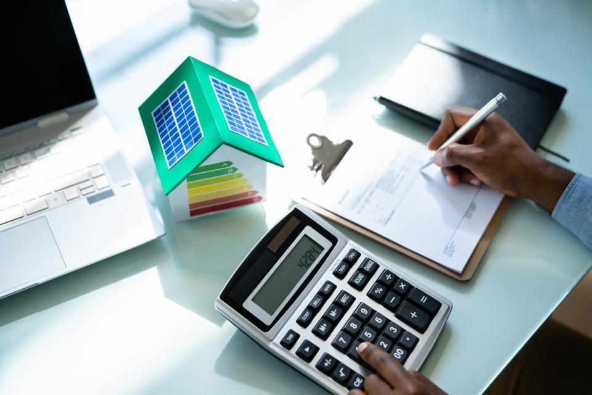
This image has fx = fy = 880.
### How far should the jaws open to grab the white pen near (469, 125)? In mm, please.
10 mm

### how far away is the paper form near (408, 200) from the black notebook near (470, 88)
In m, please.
0.176 m

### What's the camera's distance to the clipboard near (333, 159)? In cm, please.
102.1 cm

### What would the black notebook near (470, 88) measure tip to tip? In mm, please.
202 mm

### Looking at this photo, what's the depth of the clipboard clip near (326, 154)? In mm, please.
1023 mm

